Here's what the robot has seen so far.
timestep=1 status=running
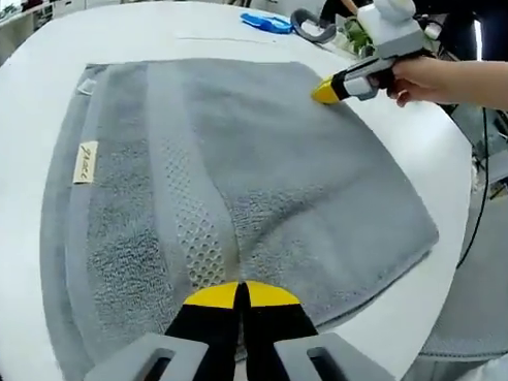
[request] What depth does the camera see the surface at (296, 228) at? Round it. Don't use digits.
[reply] Fifteen centimetres.
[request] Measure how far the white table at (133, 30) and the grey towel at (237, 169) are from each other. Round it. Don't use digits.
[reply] Forty-four centimetres.
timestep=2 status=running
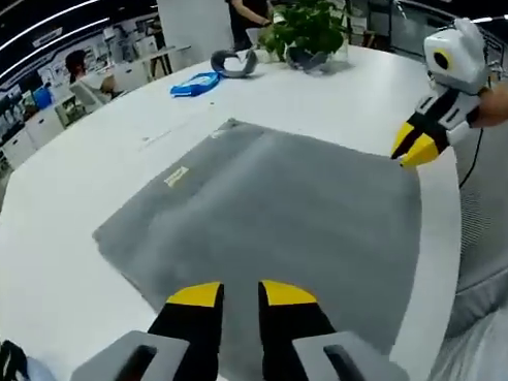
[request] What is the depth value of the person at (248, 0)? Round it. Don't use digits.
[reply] One hundred seventeen centimetres.
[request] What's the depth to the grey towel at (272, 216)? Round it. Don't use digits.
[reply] Twenty-six centimetres.
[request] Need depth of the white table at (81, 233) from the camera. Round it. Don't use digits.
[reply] Twenty-five centimetres.
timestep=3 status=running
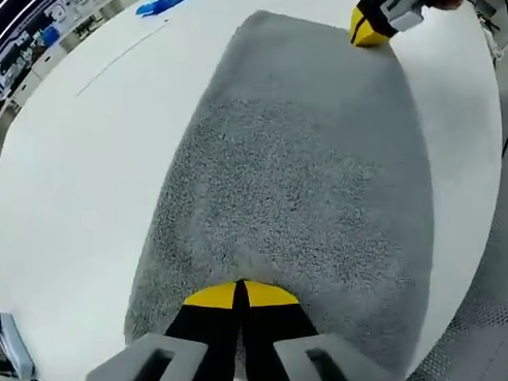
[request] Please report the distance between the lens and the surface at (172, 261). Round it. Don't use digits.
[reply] Twelve centimetres.
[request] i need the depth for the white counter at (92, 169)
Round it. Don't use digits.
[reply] Nineteen centimetres.
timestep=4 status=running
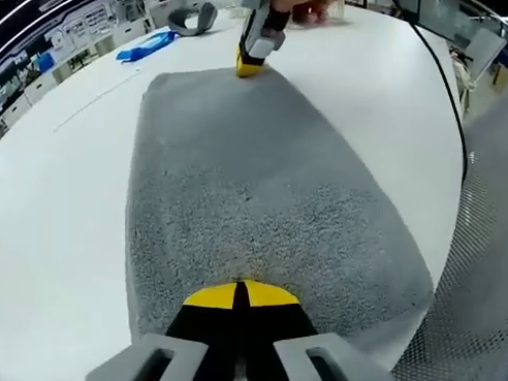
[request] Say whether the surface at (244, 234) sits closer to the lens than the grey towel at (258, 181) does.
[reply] Yes.
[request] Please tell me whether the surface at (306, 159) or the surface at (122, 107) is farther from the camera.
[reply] The surface at (122, 107).
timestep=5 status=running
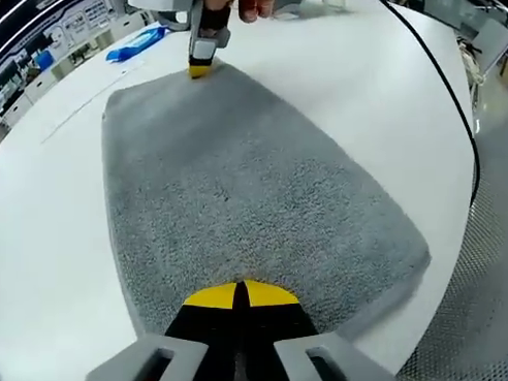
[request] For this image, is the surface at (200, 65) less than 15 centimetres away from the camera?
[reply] No.
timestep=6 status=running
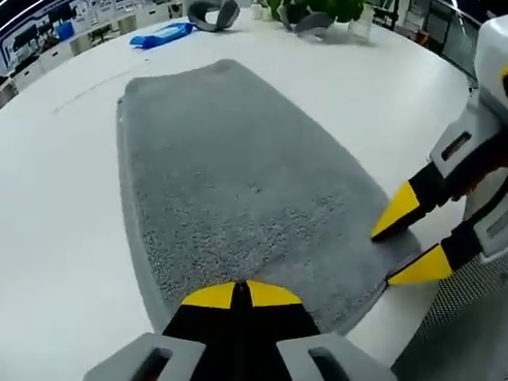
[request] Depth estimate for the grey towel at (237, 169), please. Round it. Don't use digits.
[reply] Eighteen centimetres.
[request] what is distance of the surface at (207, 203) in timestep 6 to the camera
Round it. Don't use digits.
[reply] Sixteen centimetres.
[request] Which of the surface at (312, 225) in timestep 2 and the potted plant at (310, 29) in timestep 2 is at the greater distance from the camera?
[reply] The potted plant at (310, 29) in timestep 2.
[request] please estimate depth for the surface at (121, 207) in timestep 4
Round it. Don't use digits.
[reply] Seventeen centimetres.
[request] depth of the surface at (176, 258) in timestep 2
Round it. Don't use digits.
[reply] Twenty-two centimetres.
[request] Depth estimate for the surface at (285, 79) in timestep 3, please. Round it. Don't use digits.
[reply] Sixteen centimetres.
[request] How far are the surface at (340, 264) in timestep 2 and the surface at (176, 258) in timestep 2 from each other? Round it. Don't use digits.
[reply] Seventeen centimetres.
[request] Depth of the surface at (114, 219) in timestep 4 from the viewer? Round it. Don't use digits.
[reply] Sixteen centimetres.
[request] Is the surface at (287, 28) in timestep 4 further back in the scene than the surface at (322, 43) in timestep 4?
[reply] Yes.
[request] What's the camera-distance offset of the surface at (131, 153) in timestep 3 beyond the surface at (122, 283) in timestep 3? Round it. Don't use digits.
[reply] Five centimetres.
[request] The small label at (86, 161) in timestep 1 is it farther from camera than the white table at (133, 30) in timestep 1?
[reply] No.
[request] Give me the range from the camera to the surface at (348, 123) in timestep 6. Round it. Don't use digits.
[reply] Twenty-four centimetres.
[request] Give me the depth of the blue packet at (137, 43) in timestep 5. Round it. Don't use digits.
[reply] Forty-three centimetres.
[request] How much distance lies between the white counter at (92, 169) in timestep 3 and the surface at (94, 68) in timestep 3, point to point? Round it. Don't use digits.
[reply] Thirty-two centimetres.
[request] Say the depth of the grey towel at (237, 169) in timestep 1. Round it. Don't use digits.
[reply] Seventeen centimetres.
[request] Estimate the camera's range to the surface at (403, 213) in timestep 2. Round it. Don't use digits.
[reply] Twenty-three centimetres.
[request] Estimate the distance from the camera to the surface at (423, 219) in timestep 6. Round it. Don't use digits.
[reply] Sixteen centimetres.
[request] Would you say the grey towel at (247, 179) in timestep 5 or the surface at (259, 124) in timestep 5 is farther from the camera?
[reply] The surface at (259, 124) in timestep 5.
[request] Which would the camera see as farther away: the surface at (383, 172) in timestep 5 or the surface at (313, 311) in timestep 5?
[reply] The surface at (383, 172) in timestep 5.
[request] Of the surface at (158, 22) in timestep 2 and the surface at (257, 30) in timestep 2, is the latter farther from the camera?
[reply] No.
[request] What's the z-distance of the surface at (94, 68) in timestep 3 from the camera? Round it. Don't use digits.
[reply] Thirty-two centimetres.
